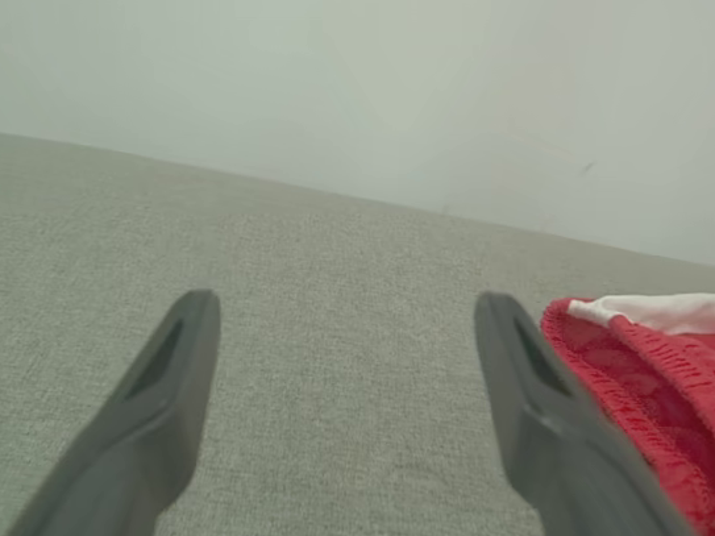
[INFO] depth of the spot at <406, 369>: 27.5 cm.
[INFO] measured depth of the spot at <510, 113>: 60.0 cm.
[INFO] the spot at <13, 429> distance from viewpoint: 21.1 cm.
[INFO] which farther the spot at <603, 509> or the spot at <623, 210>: The spot at <623, 210>.
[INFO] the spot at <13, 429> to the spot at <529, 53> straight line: 51.5 cm.
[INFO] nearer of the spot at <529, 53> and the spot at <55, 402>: The spot at <55, 402>.
